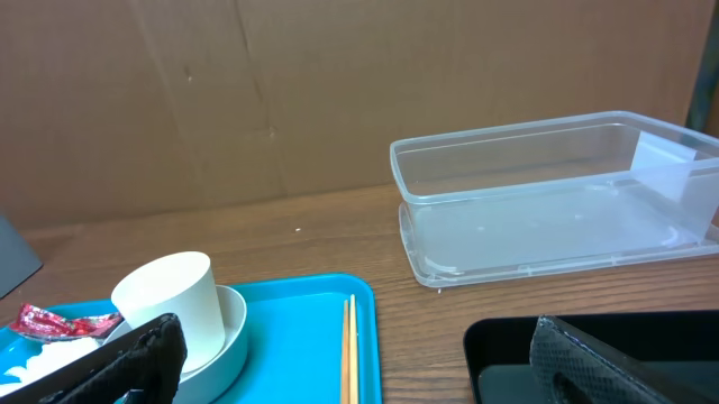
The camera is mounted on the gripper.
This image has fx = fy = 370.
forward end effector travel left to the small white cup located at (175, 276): 0.189 m
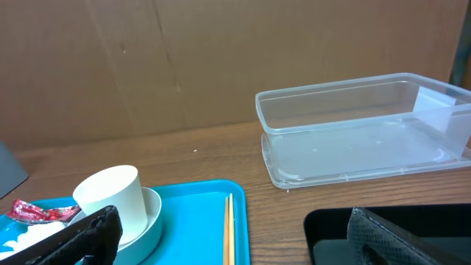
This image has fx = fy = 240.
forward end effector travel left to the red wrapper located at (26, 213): 0.207 m
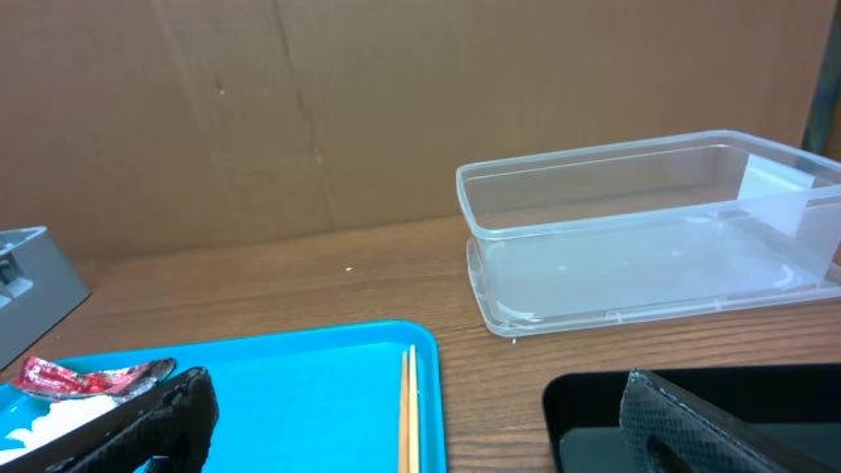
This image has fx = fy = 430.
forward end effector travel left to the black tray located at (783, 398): 0.122 m
